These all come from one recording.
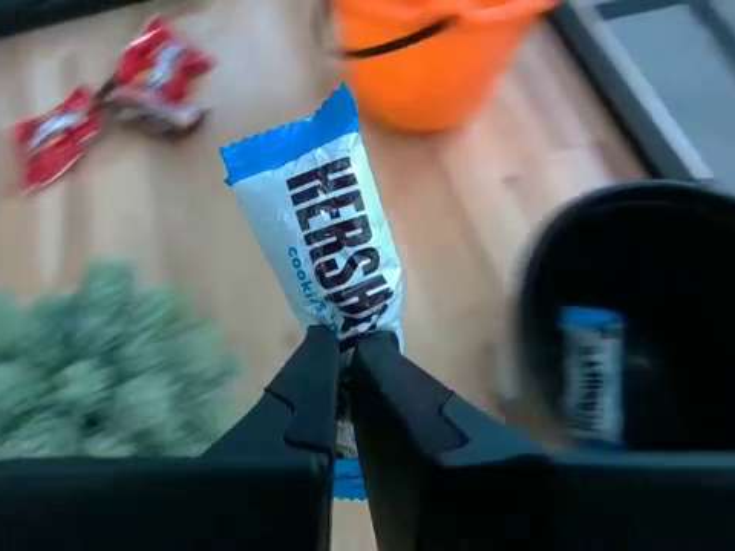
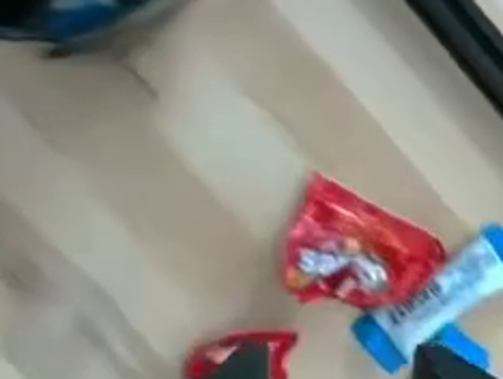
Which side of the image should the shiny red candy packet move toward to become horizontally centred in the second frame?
Left.
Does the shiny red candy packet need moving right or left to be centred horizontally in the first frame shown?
Right.
